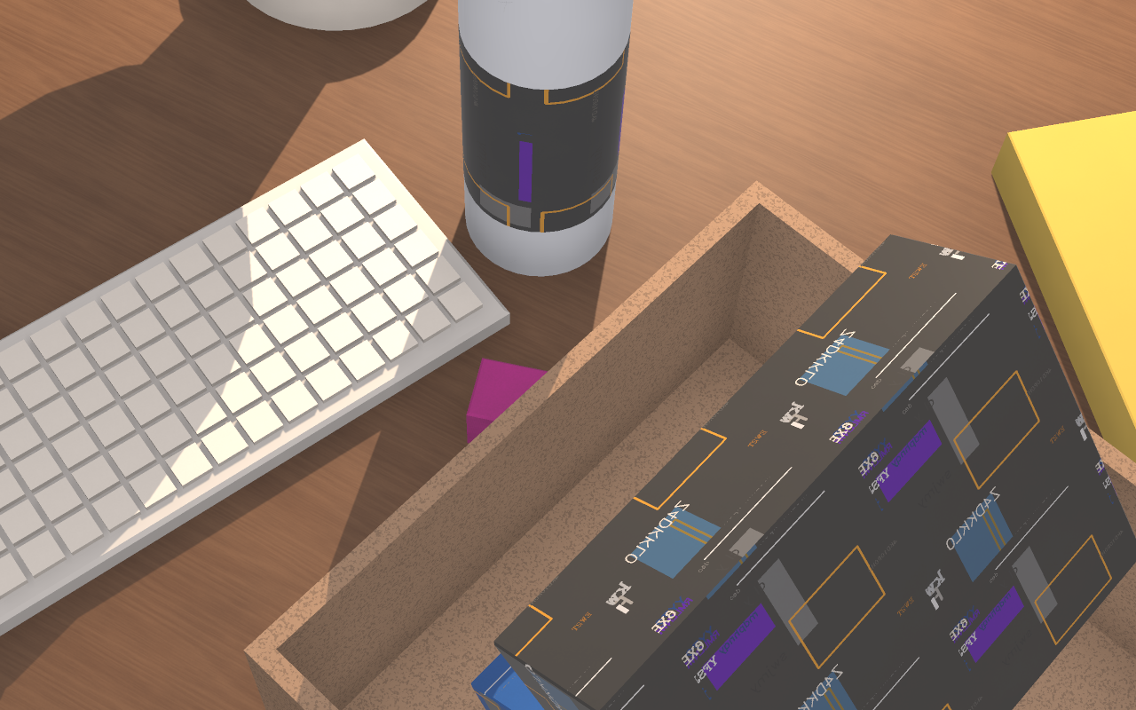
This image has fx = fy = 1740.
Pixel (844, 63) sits 955 mm from the camera.
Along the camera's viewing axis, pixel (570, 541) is 806 mm out.
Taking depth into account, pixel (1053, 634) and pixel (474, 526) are 241 mm apart.
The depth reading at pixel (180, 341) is 836 mm.
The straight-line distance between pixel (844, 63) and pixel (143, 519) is 447 mm.
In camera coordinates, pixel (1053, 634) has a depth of 661 mm.
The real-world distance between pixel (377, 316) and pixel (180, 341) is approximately 95 mm.
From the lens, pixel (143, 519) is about 793 mm away.
